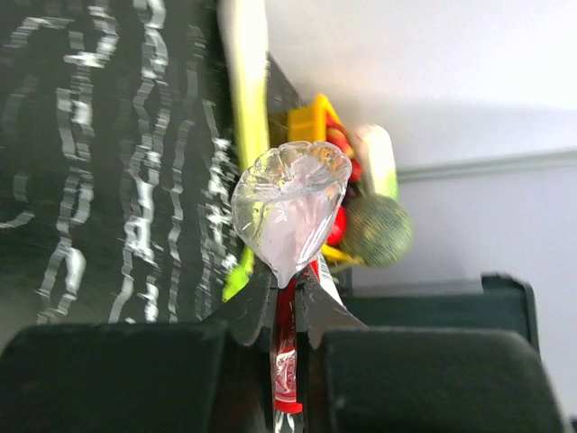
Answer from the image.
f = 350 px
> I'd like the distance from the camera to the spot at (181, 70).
12.9 in.
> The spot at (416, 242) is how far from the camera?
36.7 in.
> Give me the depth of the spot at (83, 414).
1.1 in.
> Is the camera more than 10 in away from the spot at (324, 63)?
Yes.
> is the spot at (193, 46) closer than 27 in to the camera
Yes.
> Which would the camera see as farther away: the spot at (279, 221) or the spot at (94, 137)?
The spot at (94, 137).
